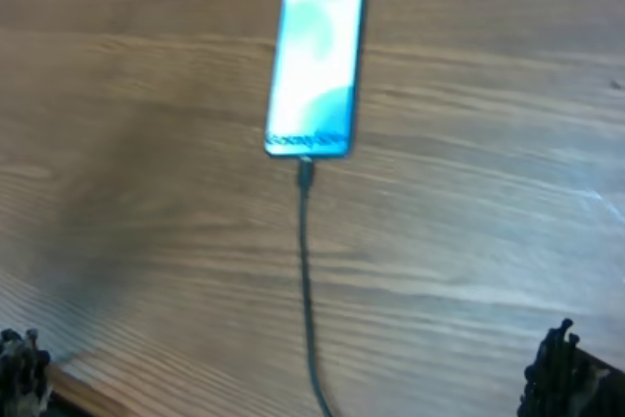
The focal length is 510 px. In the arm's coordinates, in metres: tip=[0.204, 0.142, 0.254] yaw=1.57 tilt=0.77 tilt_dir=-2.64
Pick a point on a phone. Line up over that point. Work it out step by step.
Phone: at (317, 56)
Going straight down, the gripper lands at: (466, 314)
Gap right in the image: about -0.103 m
Gap up in the image: about 0.206 m
Image right, in the arm's axes = (cos(yaw), sin(yaw)) = (cos(1.57), sin(1.57)) = (0.001, 1.000)
Image up, in the arm's axes = (-sin(yaw), cos(yaw)) = (-1.000, 0.001)
Move = gap right * image right + gap up * image up = -0.103 * (0.001, 1.000) + 0.206 * (-1.000, 0.001) = (-0.206, -0.103) m
Target = tip + move = (0.204, 0.142) + (-0.206, -0.103) = (-0.002, 0.039) m
Length of the move = sqrt((-0.206)^2 + (-0.103)^2) = 0.230 m
Already lined up (within 0.02 m)? 0.230 >= 0.02, so no
